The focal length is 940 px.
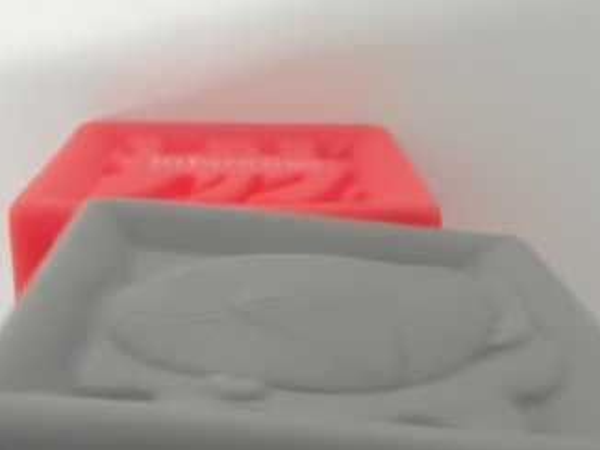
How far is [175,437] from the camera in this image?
0.076 m

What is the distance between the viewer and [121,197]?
12.1cm

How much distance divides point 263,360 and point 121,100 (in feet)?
0.280

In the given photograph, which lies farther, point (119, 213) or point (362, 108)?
point (362, 108)

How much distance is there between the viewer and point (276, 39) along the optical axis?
15.9 cm

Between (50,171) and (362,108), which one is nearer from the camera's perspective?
(50,171)

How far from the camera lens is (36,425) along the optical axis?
0.247 feet

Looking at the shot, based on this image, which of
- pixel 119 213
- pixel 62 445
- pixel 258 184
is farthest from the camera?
pixel 258 184

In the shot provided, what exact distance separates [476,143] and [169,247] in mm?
77

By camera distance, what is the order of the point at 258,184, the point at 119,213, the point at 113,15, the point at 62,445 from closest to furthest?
the point at 62,445 < the point at 119,213 < the point at 258,184 < the point at 113,15

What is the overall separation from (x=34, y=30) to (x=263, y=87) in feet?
0.131

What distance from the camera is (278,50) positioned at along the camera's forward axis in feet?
0.523

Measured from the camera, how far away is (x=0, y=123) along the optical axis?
0.161 metres

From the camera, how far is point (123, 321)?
9.1 centimetres

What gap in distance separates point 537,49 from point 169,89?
2.48 inches

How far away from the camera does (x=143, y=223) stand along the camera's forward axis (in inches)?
4.24

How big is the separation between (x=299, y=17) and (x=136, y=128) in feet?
0.109

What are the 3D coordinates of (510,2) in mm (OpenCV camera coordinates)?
(35, -37, 159)

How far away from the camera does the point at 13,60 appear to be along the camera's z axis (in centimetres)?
15.8

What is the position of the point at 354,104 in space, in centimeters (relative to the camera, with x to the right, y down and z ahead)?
(0.9, -2.1, 16.3)

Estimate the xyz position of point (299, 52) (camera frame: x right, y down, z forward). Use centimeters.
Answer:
(0.0, -2.9, 16.0)

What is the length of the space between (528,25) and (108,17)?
71mm

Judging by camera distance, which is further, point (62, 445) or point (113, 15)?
point (113, 15)
